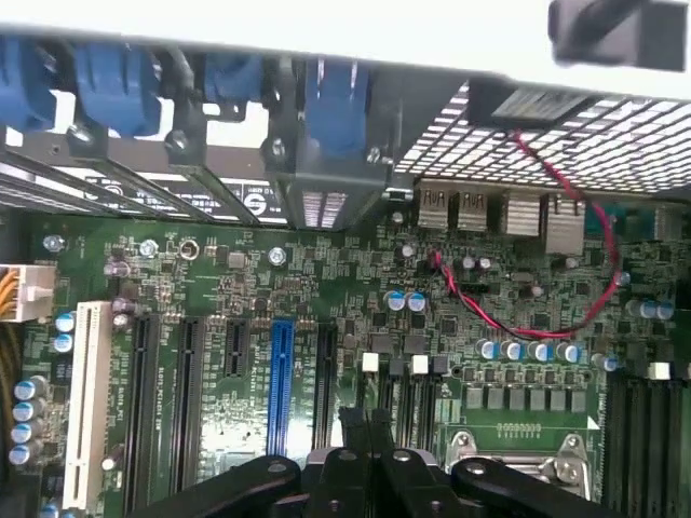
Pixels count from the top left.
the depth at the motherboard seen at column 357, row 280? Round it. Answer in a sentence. From the lens, the motherboard seen at column 357, row 280 is about 0.20 metres away.
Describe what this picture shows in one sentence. A black gripper reaches into an open computer case, over a green circuit board with expansion slots, capacitors and a red and black wire.
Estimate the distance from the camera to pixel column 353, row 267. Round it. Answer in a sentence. Pixel column 353, row 267 is at a depth of 0.20 metres.
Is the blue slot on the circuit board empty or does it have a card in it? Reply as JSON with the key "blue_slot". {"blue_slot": "empty"}
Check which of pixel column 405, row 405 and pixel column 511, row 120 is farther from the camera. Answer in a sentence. Of pixel column 405, row 405 and pixel column 511, row 120, the camera is farther from pixel column 405, row 405.
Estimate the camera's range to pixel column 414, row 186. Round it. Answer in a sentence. By my estimate, pixel column 414, row 186 is 0.18 metres from the camera.
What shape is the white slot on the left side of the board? It is a long, narrow rectangle.
